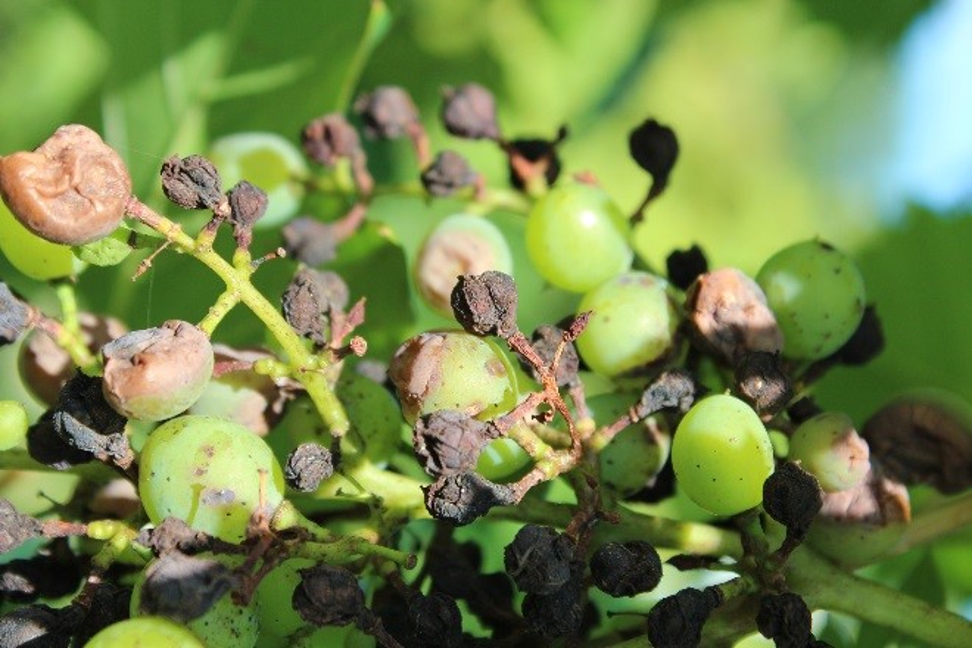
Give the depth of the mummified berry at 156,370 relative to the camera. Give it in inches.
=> 6.6 inches
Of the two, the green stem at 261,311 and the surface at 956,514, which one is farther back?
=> The surface at 956,514
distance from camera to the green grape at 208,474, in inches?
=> 6.9 inches
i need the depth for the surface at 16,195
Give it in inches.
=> 6.5 inches
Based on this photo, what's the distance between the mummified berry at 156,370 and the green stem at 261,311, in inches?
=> 0.5 inches
